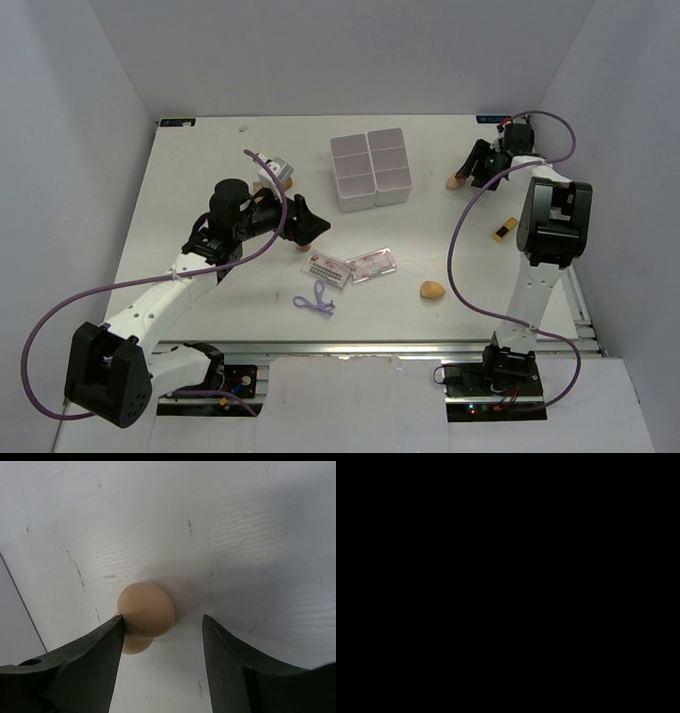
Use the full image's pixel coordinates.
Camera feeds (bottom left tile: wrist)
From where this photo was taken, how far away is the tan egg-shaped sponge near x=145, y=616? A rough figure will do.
15 cm
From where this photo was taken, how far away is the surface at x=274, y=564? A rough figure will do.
13 cm
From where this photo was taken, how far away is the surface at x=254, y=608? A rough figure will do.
14 cm
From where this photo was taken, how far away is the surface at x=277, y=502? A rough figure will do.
12 cm
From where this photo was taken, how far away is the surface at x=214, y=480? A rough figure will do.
13 cm
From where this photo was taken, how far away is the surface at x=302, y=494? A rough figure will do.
11 cm
